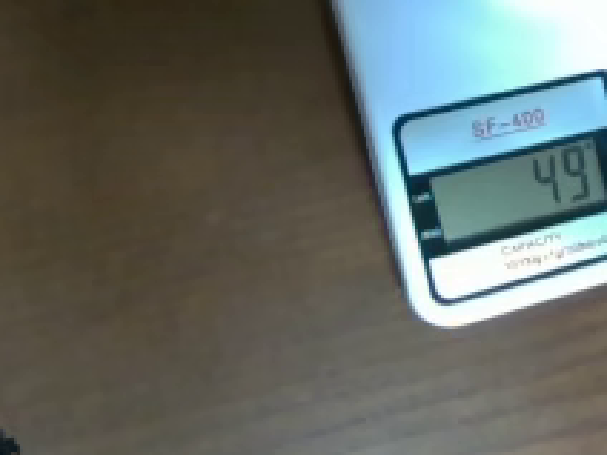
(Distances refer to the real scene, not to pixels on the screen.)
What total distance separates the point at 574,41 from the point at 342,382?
0.395ft

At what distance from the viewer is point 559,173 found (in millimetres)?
266

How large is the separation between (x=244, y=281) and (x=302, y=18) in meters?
0.081

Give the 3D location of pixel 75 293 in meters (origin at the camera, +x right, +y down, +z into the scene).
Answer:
(-0.061, 0.018, 0.273)

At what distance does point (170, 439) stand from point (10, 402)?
0.043 m

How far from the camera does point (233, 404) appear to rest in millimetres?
272

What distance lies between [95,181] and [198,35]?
51 mm

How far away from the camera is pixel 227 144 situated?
0.914 ft

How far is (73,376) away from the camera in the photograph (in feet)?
0.888

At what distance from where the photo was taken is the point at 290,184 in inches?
10.97

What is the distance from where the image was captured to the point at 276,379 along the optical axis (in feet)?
0.897

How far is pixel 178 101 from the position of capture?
0.915 feet

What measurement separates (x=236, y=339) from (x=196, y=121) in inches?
2.51

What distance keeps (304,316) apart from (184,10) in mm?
97

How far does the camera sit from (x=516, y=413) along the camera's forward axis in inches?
10.87

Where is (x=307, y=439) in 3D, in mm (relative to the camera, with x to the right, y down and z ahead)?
(2, 60, 272)

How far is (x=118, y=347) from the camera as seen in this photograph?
272mm

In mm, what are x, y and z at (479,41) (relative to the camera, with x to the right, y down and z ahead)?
(51, -53, 261)
